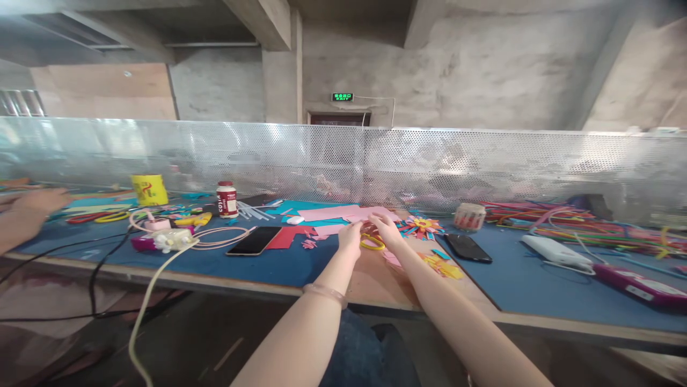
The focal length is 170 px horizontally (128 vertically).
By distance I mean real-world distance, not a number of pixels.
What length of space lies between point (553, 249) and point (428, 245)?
0.994ft

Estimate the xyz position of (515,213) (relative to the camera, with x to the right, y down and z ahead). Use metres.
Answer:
(0.696, 0.114, 0.696)

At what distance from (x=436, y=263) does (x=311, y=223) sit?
39.4 cm

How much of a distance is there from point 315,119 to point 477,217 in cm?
287.2

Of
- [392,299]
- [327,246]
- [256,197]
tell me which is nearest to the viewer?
[392,299]

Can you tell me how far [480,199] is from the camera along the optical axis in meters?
0.81

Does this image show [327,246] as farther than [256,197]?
No

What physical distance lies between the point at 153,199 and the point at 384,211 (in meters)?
1.00

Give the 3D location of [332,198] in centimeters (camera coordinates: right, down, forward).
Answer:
(-7.2, 4.0, 89.8)

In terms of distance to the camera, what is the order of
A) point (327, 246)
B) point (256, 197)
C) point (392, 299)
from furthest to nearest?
point (256, 197)
point (327, 246)
point (392, 299)

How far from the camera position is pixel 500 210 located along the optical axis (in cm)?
72.3

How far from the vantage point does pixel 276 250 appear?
40.7cm

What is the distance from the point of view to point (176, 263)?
34.9 cm

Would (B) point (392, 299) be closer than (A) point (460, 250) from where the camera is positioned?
Yes

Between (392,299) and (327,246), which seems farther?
(327,246)

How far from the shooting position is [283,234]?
0.49 meters

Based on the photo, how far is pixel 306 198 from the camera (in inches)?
36.22

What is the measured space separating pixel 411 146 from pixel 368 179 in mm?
269

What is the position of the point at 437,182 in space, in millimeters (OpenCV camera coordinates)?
(428, -66, 789)

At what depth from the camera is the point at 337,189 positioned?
876 mm

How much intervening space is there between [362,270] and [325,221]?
0.963 ft

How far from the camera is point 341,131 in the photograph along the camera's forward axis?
2.544 ft

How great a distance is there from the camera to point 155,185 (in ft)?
2.35
